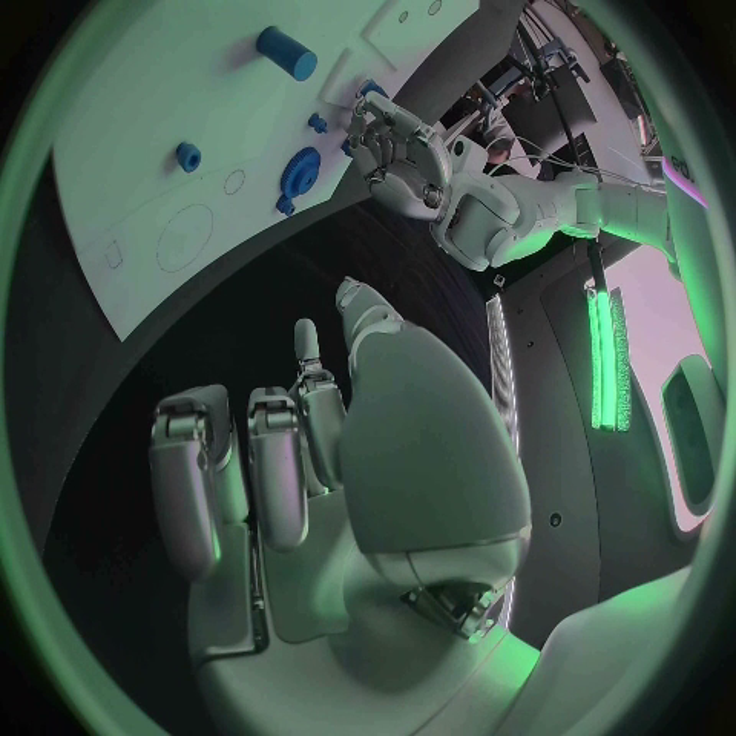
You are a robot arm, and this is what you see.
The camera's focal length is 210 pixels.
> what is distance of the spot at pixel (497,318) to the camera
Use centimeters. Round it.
211 cm
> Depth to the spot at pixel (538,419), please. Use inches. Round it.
50 in
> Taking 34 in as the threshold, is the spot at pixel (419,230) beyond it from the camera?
yes
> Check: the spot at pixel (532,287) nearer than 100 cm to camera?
no
